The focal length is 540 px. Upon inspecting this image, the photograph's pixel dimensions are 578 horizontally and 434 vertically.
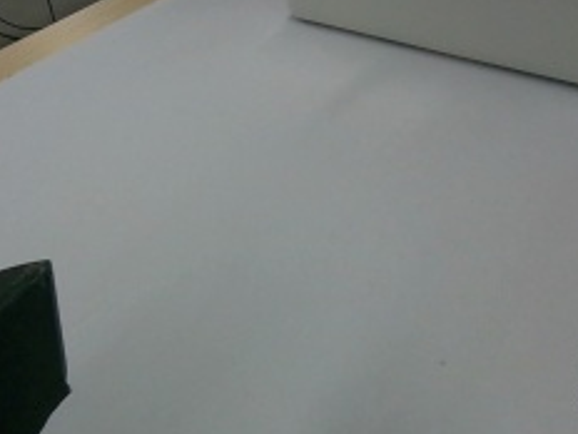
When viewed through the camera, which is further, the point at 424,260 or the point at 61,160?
the point at 61,160

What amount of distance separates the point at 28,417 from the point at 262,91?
1.005 feet

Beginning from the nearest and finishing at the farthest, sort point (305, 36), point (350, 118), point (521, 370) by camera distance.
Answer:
point (521, 370) < point (350, 118) < point (305, 36)

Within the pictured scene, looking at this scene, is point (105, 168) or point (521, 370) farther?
point (105, 168)

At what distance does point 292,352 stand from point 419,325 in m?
0.053

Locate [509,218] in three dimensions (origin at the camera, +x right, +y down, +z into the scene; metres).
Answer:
(0.106, 0.001, 0.261)

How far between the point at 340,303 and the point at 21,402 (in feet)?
0.544

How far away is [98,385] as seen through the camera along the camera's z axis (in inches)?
8.03

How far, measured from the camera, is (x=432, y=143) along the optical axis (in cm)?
30.8

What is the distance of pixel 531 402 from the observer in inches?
7.53

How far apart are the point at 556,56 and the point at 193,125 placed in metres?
0.222

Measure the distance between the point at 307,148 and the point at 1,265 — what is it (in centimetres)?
17.0

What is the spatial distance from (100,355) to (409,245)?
14.3 cm

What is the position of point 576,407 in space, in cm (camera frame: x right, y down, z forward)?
(10.2, 6.8, 18.9)

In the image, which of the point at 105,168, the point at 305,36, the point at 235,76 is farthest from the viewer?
the point at 305,36

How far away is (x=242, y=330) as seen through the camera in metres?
0.220

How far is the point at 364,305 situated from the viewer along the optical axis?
0.745 ft

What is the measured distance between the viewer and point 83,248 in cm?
25.9

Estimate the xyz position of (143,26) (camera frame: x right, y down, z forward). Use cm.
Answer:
(-12.0, -15.6, 44.8)

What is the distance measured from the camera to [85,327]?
224 millimetres

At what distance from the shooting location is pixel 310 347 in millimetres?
213

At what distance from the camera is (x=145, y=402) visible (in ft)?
0.650
